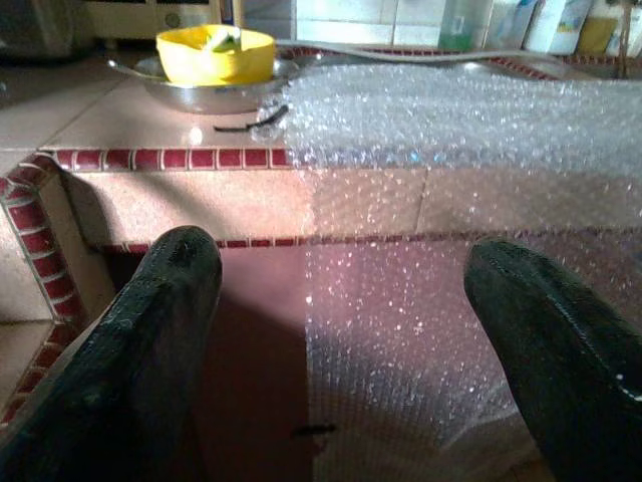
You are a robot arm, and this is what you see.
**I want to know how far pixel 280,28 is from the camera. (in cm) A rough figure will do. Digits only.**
74

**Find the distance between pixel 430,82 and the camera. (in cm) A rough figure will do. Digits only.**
40

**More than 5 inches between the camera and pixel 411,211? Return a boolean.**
True

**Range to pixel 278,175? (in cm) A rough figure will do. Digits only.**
30

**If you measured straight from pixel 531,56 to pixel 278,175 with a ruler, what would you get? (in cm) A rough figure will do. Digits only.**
64

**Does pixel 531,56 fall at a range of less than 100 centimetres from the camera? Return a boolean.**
True

